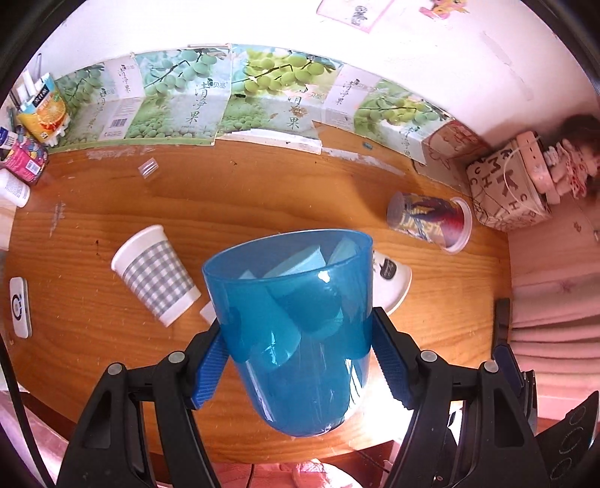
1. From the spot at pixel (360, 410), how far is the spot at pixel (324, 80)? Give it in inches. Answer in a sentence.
The estimated distance from the spot at pixel (324, 80) to the spot at pixel (360, 410) is 18.8 inches.
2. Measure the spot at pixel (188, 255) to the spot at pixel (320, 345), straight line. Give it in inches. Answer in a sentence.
The direct distance between the spot at pixel (188, 255) and the spot at pixel (320, 345) works out to 8.6 inches.
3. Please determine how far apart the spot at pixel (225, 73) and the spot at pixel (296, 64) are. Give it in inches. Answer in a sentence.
Measured in 3D, the distance from the spot at pixel (225, 73) to the spot at pixel (296, 64) is 4.1 inches.
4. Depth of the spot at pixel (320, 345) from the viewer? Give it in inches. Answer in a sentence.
From the lens, the spot at pixel (320, 345) is about 3.1 inches away.
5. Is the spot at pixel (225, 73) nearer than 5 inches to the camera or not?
No.
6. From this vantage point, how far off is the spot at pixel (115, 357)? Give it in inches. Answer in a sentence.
The camera's distance to the spot at pixel (115, 357) comes out to 7.6 inches.
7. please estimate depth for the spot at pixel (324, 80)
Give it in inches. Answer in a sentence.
The spot at pixel (324, 80) lies at roughly 10.6 inches from the camera.
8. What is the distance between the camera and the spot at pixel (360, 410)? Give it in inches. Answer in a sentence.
The spot at pixel (360, 410) has a depth from the camera of 10.3 inches.
